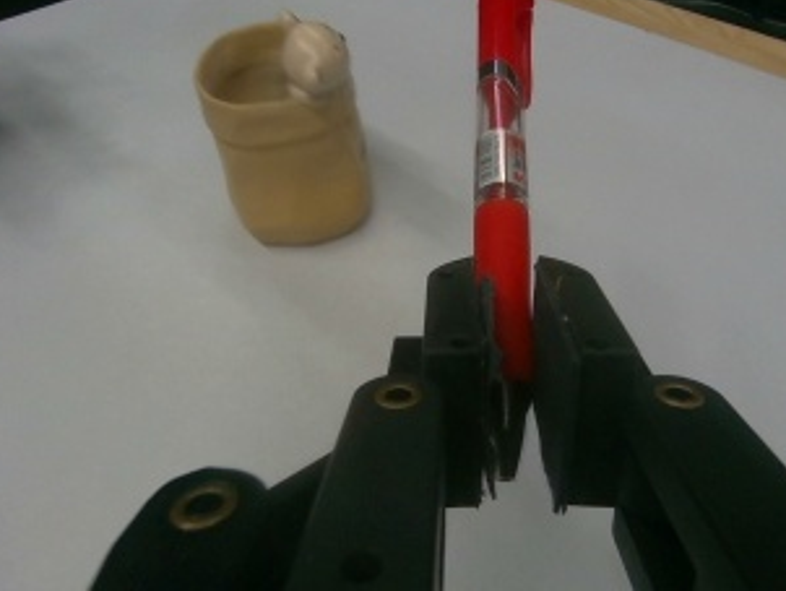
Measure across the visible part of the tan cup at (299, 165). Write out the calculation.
True size ≈ 10.9 cm
Edges: (255, 27), (323, 241)
Size in the image = √((323 − 255)² + (241 − 27)²) = 225 px
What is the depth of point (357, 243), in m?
0.285
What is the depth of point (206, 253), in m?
0.281
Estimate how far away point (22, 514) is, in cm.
20.0
